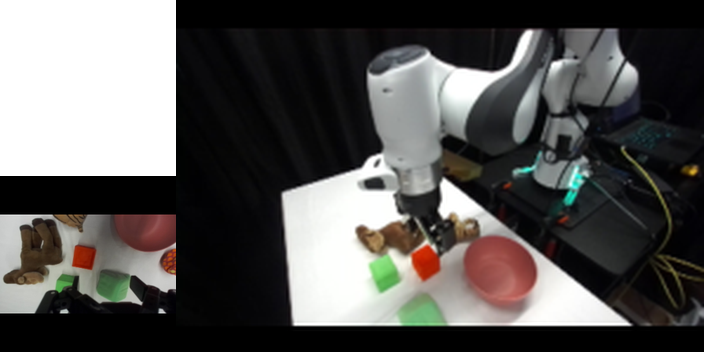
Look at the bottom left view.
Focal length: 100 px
distance from the red cube seen at (84, 257) to the pale green wedge-shaped block seen at (113, 285) is roughly 11.8 cm
To grasp the red cube seen at (84, 257), the gripper must open about 5.4 cm.
The camera's distance to the pale green wedge-shaped block seen at (113, 285) comes out to 27.6 cm.
The range from the camera to the smooth salmon-pink bowl seen at (146, 231) is 27.4 cm.
The distance separating the brown plush toy seen at (37, 251) and the small bright green cube seen at (65, 282) is roughly 11.4 cm.
